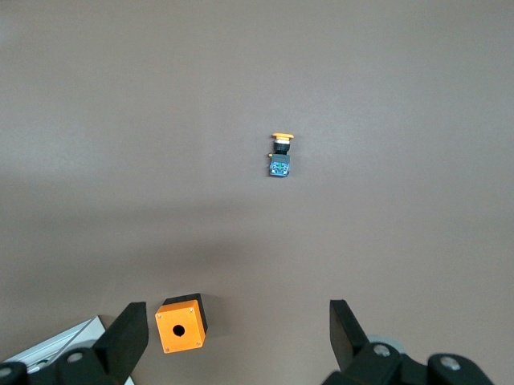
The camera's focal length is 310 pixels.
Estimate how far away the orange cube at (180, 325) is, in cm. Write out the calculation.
Actual span ~ 9.4 cm
Endpoints: (176, 298), (185, 350)
Span in pixels = sqrt((185 - 176)**2 + (350 - 298)**2) = 53 px
Distance = focal length * actual span / span in pixels = 310 * 9.4 / 53 = 55.0 cm
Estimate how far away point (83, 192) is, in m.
0.594
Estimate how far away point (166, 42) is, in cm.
56.5
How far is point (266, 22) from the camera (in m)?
0.561
